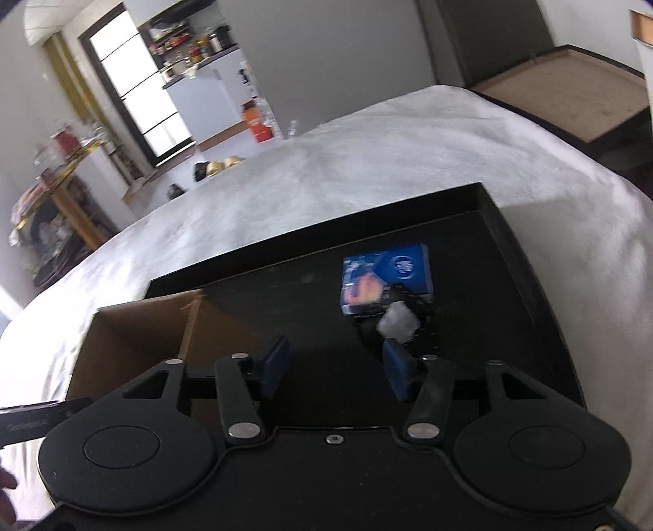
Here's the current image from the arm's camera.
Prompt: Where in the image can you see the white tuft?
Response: column 398, row 321

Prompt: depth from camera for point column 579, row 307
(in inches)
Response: about 6.9 inches

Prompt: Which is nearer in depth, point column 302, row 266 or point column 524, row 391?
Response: point column 524, row 391

